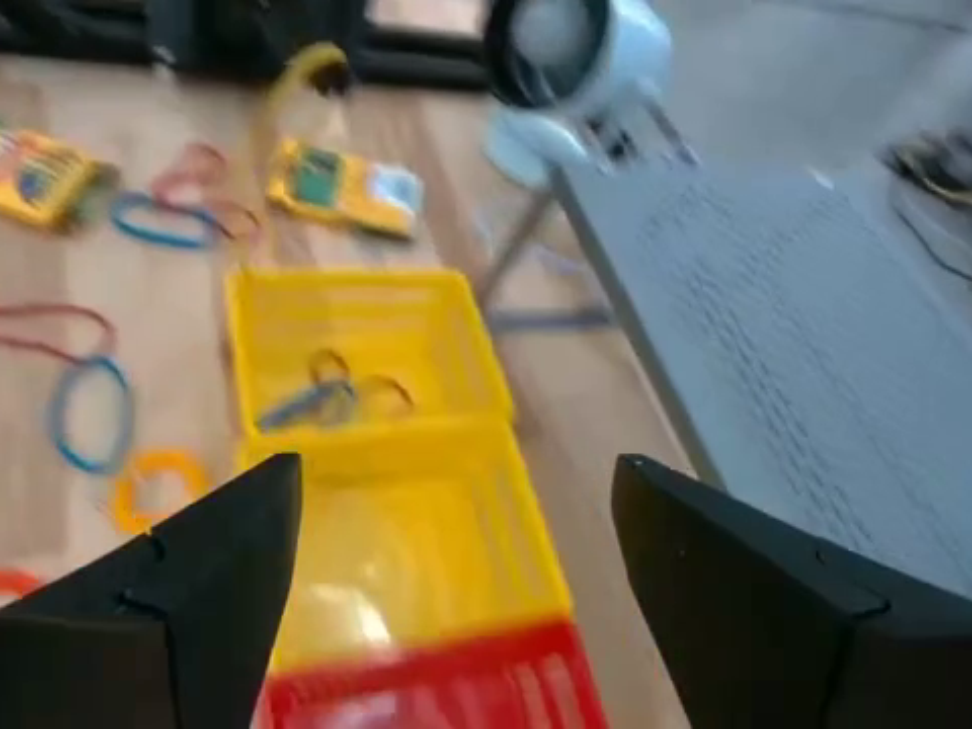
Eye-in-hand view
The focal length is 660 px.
Query: The direction from the yellow basket @ (x=428, y=568) to the red basket @ (x=505, y=695) in the image: down or up?
Options: down | up
Result: down
Query: Is the red basket @ (x=505, y=695) located right or left of the gripper in the camera view?
Options: right | left
Result: right
Query: Would the fingertips stop short of the red basket @ (x=505, y=695) with the gripper advancing 10 cm?
Options: No | Yes
Result: Yes
